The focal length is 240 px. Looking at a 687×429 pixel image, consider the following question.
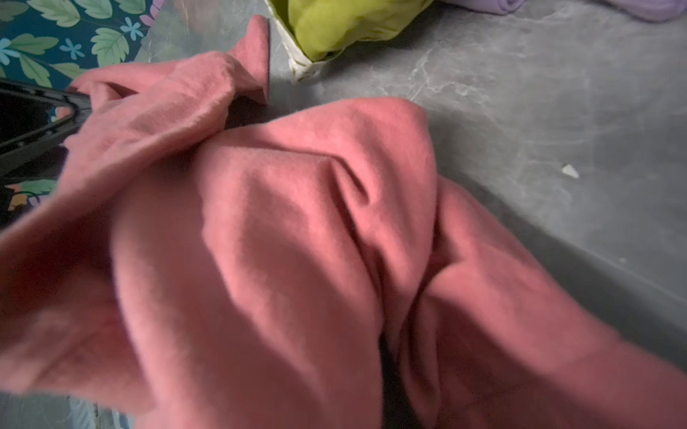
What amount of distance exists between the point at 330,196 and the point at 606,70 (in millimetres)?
125

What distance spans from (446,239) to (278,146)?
78 mm

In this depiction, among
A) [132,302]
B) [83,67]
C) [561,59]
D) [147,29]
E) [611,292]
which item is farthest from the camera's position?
[147,29]

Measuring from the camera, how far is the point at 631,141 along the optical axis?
9.2 cm

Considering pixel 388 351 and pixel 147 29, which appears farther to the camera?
pixel 147 29

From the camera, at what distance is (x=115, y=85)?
173 mm

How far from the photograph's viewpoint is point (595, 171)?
0.313 feet

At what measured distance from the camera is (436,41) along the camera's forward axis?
0.461 feet

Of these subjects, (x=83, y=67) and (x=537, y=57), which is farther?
(x=83, y=67)

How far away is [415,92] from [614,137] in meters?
0.090

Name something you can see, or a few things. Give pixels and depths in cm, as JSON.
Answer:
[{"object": "cloth", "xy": [297, 241], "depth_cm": 7.9}]

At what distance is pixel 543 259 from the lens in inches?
3.81

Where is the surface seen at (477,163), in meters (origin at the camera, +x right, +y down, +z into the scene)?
(0.057, -0.020, 0.116)

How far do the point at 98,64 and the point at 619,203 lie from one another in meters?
0.756

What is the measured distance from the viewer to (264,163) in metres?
0.087

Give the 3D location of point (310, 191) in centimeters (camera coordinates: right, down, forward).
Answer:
(-1.6, -0.5, 8.3)

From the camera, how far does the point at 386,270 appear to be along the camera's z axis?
0.266 ft

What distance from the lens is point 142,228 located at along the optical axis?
7.4 cm
